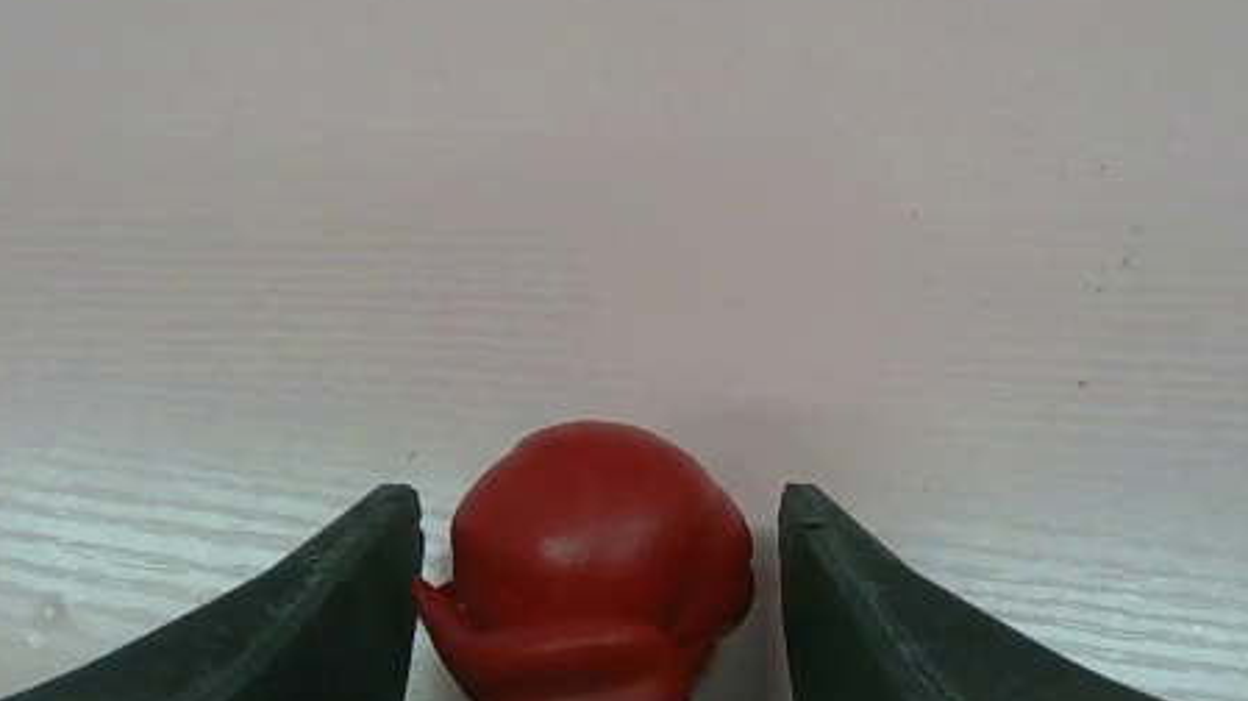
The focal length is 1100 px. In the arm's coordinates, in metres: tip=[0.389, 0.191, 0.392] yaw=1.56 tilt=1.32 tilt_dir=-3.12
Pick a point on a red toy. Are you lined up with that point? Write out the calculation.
Red toy: pixel (593, 596)
Spot straight below the gripper: (596, 509)
Offset right in the image ≈ 0.003 m
Offset up in the image ≈ -0.019 m
Image right, in the arm's axes = (cos(yaw), sin(yaw)) = (cos(1.56), sin(1.56)) = (0.011, 1.000)
Image up, in the arm's axes = (-sin(yaw), cos(yaw)) = (-1.000, 0.011)
Move = offset right × image right + offset up × image up = 0.003 × (0.011, 1.000) + (-0.019) × (-1.000, 0.011) = (0.019, 0.003) m
New position = tip + move = (0.389, 0.191) + (0.019, 0.003) = (0.408, 0.194) m
Distance to move = √(0.019² + 0.003²) = 0.019 m
Lined up (within 0.02 m)? 0.019 < 0.02, so yes
